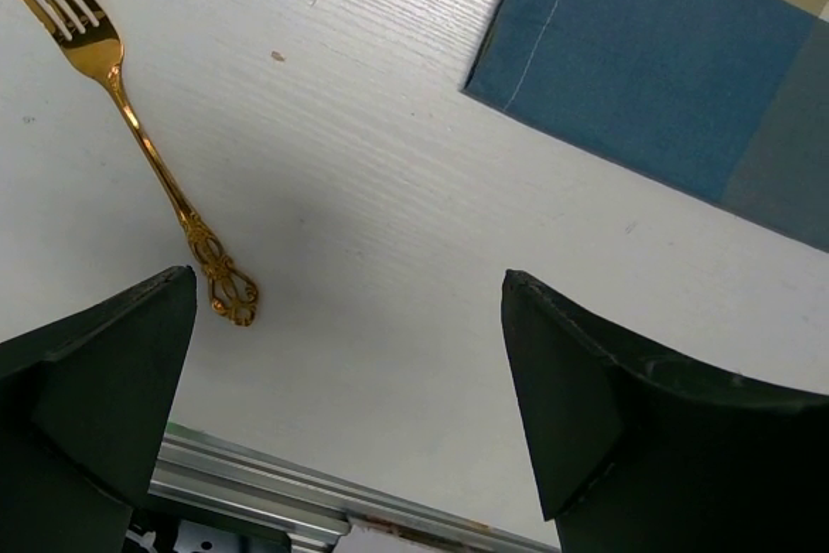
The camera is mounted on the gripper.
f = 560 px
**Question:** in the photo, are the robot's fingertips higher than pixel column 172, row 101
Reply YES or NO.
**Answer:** NO.

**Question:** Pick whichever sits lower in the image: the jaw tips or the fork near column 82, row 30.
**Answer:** The jaw tips.

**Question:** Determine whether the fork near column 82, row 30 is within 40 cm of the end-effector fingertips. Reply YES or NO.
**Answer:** YES.

